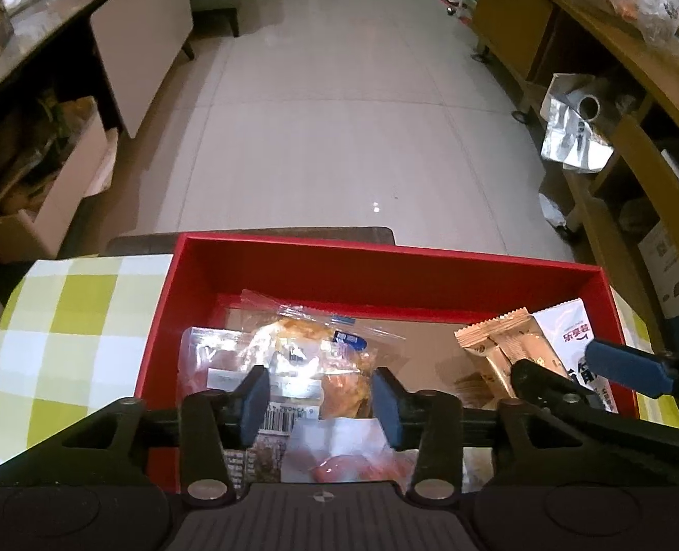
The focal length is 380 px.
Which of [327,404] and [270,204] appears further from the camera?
[270,204]

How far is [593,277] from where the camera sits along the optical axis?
22.8 centimetres

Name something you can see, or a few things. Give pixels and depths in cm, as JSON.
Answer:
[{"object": "checked cloth", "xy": [66, 330], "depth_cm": 24.4}, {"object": "gold packet", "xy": [504, 343], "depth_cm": 18.6}, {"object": "white packet", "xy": [566, 325], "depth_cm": 18.2}, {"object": "red box", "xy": [273, 256], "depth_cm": 22.5}]

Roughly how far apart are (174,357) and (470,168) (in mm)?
745

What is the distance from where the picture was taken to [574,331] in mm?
179

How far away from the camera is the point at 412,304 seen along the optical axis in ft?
0.863

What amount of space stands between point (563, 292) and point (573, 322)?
73 mm

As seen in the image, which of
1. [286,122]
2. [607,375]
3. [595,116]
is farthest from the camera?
[286,122]

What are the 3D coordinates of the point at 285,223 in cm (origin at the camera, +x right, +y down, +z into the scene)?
(-9.4, -9.2, 66.4)

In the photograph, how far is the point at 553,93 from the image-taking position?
64.2 cm

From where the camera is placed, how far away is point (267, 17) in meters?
1.204

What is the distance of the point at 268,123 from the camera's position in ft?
2.665

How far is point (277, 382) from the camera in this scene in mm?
176

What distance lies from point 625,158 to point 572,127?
0.204 m

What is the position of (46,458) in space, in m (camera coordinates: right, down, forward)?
(-0.058, 0.036, 0.053)

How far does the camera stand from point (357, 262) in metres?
0.227

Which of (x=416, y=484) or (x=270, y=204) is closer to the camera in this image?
(x=416, y=484)

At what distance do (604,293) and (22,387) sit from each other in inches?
17.07
